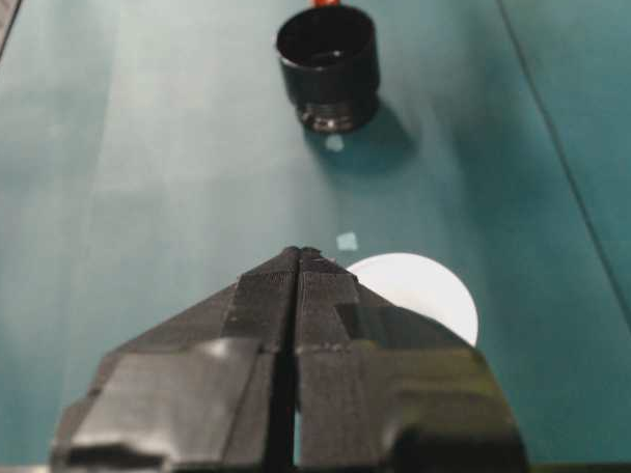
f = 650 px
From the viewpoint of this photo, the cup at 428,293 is 33.2 centimeters away.
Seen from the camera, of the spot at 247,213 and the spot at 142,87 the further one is the spot at 142,87.
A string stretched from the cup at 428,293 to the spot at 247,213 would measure 17.1 centimeters.
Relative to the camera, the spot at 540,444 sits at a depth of 32.4 centimeters.
